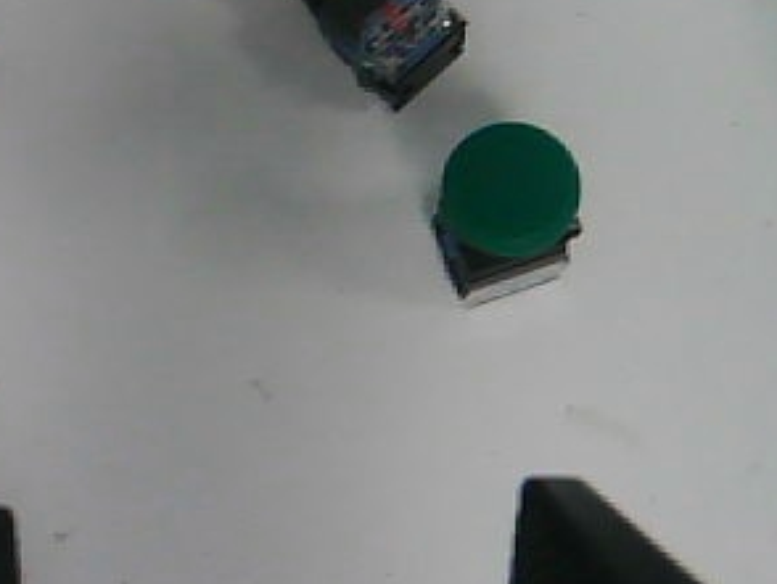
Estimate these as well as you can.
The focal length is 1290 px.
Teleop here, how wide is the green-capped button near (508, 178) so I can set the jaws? 38 mm
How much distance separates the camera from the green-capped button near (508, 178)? 362 mm
